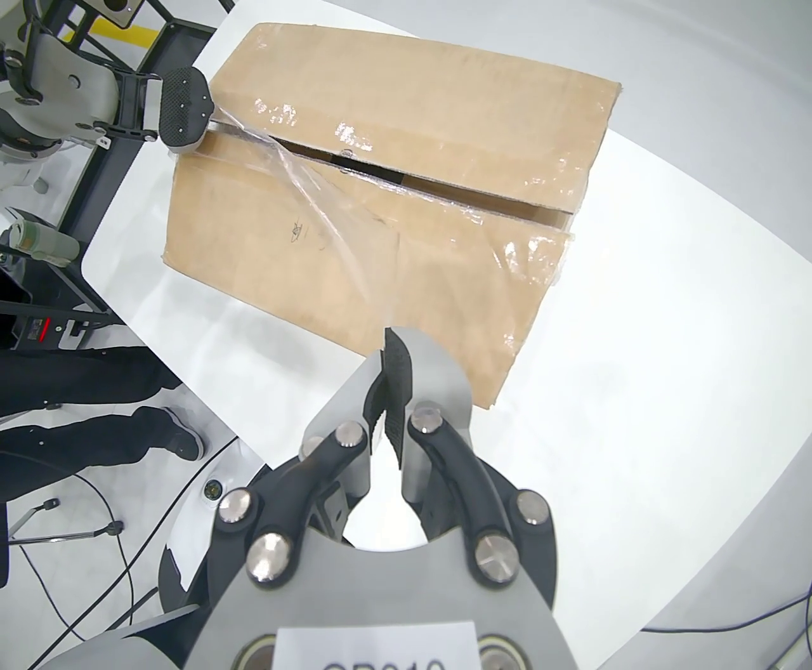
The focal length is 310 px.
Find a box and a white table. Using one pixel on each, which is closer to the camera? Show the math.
Box: at (407, 115), depth ≈ 21.5 cm
White table: at (665, 330), depth ≈ 32.4 cm
Depths: 21.5 < 32.4
Closer to the camera: box
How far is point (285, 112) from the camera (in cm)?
23.6
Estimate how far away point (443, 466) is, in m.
0.07
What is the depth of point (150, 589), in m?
1.03
